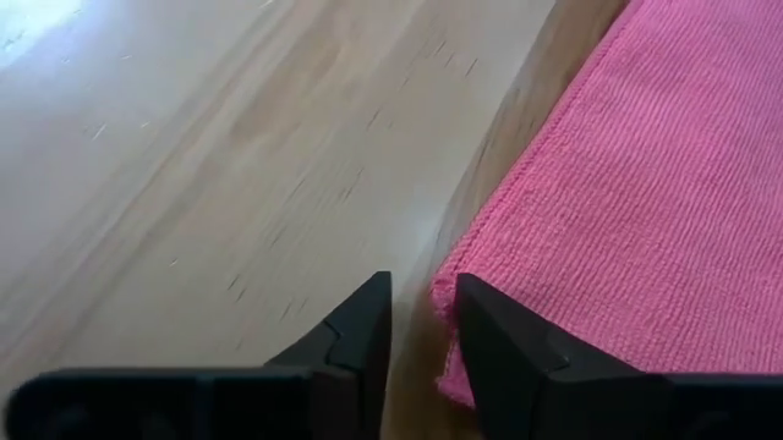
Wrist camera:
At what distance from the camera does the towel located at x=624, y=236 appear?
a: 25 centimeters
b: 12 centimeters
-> b
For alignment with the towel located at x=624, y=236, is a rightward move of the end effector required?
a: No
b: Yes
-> b
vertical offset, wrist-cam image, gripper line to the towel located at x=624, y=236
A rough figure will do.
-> up: 1 centimeter
